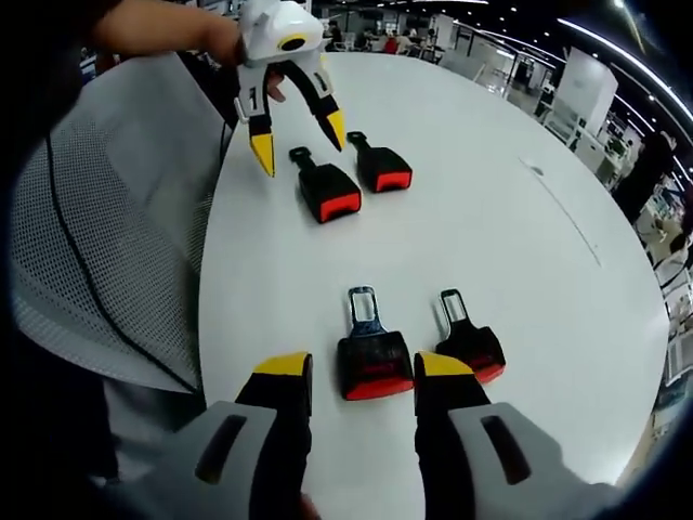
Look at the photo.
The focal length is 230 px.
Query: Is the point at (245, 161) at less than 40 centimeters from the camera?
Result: Yes.
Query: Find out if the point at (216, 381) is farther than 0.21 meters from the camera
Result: No.
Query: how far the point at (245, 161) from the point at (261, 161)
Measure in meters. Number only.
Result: 0.123
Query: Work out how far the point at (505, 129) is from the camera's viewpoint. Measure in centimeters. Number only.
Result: 51.7
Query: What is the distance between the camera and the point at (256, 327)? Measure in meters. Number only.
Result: 0.175
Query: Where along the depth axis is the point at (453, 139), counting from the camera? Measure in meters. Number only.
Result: 0.400
